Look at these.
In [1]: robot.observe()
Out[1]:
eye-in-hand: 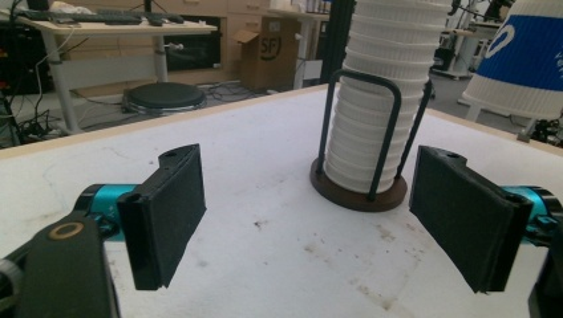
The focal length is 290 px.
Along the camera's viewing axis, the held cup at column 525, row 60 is 23 centimetres out.
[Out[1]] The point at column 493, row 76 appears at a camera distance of 25 centimetres.
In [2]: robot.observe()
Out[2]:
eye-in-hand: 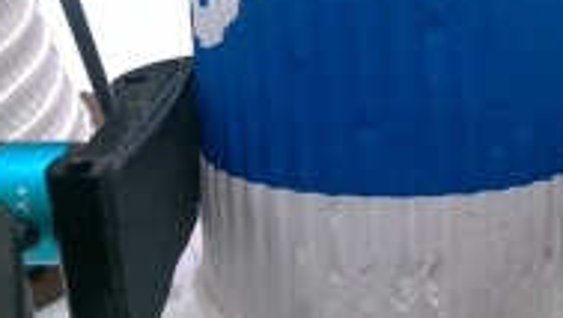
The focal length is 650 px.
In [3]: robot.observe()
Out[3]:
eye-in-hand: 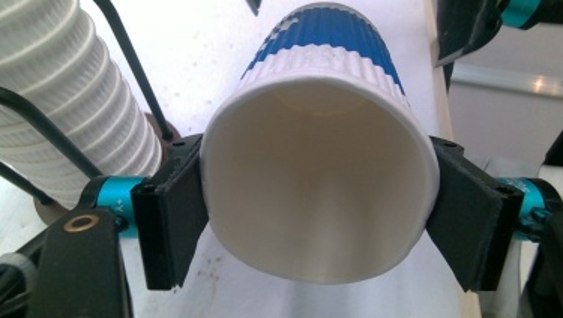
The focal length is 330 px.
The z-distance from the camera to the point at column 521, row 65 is 118 centimetres.
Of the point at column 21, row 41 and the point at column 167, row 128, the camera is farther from the point at column 167, row 128.
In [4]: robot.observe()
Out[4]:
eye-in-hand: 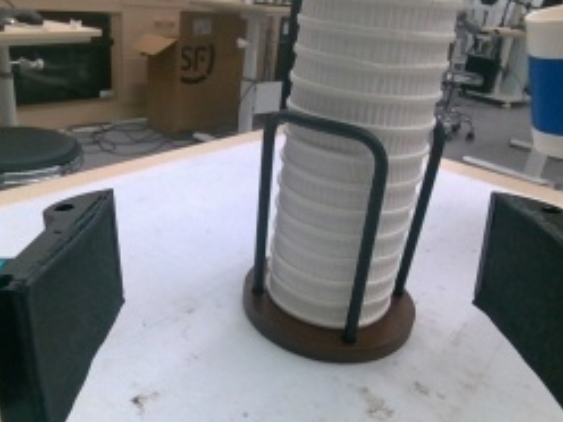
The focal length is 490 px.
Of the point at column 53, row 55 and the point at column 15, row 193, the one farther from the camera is the point at column 53, row 55.
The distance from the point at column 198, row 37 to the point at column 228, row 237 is 233 centimetres.
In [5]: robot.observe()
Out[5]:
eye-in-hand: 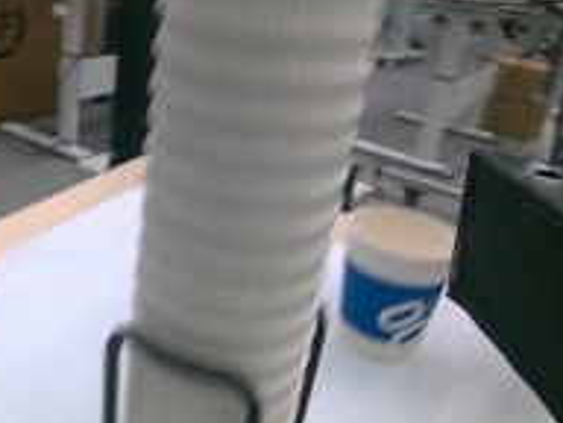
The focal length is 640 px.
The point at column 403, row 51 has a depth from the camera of 520 centimetres.
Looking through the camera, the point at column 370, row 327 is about 47 centimetres away.
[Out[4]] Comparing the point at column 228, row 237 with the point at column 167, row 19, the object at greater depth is the point at column 167, row 19.
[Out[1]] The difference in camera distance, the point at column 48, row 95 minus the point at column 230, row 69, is -100 centimetres.
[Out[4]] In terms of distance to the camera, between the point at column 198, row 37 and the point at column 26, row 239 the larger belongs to the point at column 198, row 37.
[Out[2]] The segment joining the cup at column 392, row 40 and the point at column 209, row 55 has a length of 3 centimetres.
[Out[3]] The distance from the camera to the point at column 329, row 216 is 11 centimetres.
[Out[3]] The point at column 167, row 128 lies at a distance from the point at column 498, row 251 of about 22 centimetres.
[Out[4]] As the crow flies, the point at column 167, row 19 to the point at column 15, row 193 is 271 centimetres.
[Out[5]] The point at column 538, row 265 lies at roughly 9 centimetres from the camera.
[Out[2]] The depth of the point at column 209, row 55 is 9 centimetres.
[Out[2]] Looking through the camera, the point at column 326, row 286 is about 9 centimetres away.
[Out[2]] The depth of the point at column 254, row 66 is 8 centimetres.
